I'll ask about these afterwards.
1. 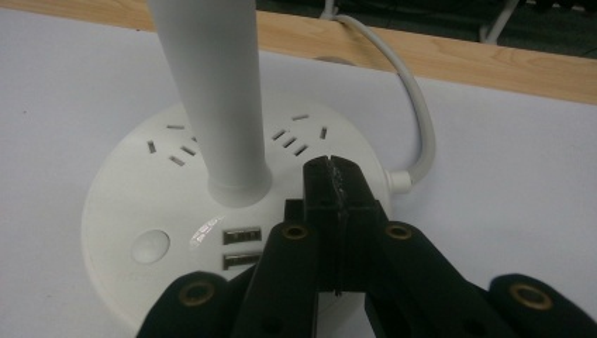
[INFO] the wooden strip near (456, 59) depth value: 266mm
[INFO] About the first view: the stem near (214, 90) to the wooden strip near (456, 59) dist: 261mm
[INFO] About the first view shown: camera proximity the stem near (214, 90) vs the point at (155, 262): the stem near (214, 90)
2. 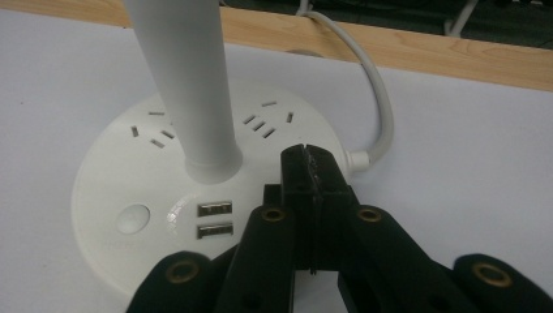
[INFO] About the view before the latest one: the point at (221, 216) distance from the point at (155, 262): 26mm
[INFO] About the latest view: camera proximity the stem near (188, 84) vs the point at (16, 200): the stem near (188, 84)
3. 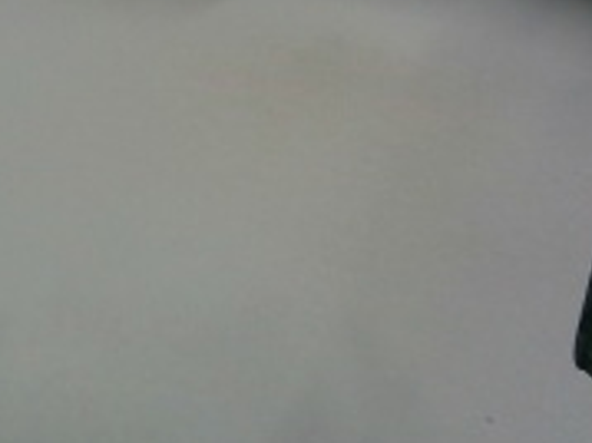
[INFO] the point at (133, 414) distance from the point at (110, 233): 65mm
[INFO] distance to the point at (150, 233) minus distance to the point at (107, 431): 53mm
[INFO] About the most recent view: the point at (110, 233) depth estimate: 220mm
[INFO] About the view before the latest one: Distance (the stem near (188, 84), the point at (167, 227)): 55mm
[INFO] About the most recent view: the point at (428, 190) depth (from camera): 271mm
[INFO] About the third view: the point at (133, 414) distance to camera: 176mm
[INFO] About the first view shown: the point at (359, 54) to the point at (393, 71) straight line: 35mm
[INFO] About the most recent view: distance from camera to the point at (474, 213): 266mm
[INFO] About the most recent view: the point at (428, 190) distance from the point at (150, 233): 104mm
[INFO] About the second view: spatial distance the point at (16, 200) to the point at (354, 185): 173mm
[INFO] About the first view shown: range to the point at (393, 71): 249mm
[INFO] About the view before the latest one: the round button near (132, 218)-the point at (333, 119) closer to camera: the round button near (132, 218)
